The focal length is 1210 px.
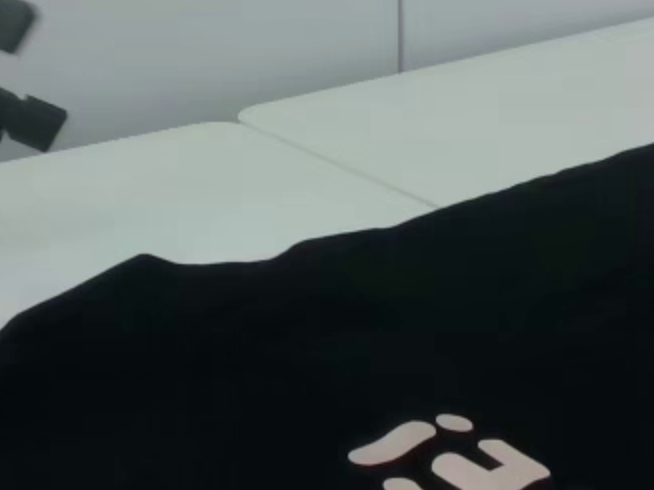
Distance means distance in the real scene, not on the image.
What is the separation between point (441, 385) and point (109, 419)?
0.434 feet

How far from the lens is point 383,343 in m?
0.526

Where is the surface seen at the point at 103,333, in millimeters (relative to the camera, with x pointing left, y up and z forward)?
(99, -39, 536)

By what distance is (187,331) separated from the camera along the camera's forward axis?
1.766ft

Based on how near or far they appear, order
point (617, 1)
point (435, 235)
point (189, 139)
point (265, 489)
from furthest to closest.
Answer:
point (617, 1) > point (189, 139) > point (435, 235) > point (265, 489)

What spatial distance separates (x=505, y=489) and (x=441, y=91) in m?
0.528

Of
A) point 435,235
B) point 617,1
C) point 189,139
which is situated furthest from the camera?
point 617,1

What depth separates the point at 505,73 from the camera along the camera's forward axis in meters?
0.958

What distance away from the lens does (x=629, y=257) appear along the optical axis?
0.612 meters

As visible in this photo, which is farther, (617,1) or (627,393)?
(617,1)

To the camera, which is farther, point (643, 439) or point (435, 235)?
point (435, 235)

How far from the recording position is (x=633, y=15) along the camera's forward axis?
1115 mm

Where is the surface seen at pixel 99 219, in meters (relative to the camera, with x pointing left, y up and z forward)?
(0.131, 0.015, 0.691)

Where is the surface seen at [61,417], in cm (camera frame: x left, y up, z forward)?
(10.4, -6.7, 47.2)

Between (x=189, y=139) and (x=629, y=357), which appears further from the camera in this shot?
(x=189, y=139)

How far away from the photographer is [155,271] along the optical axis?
0.600 m

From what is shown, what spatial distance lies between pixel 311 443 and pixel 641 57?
0.636m

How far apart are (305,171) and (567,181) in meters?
0.159

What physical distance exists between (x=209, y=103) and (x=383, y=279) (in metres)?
0.377

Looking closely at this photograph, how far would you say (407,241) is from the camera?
632 millimetres

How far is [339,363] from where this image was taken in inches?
20.07

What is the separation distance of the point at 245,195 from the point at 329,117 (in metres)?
0.165

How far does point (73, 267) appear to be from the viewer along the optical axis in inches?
24.67
